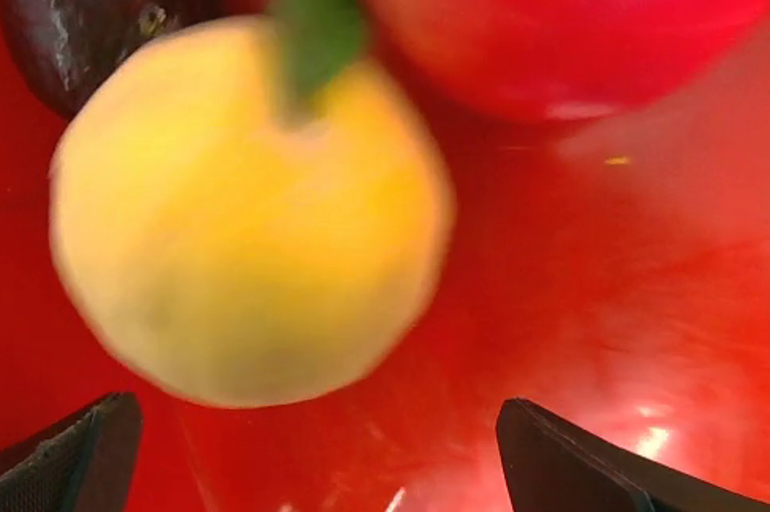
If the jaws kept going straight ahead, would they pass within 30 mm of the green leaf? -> no
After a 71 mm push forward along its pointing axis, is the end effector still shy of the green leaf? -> no
